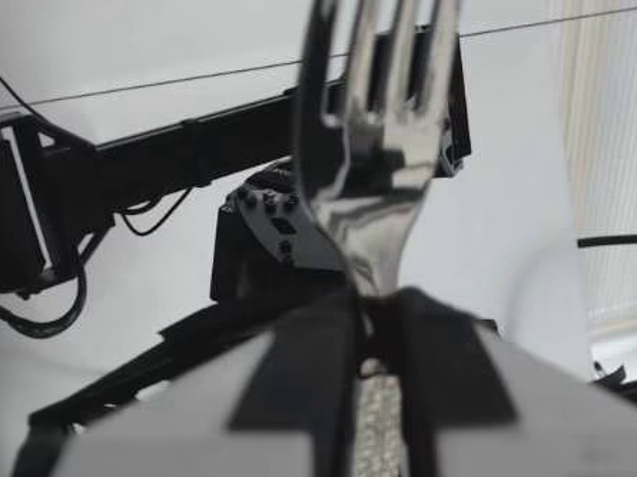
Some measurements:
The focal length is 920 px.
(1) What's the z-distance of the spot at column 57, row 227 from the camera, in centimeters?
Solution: about 52.1 centimeters
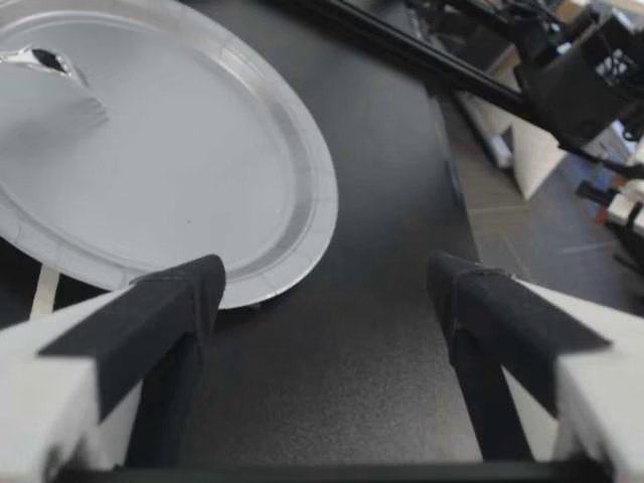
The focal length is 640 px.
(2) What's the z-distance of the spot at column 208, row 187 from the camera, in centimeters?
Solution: about 38.7 centimeters
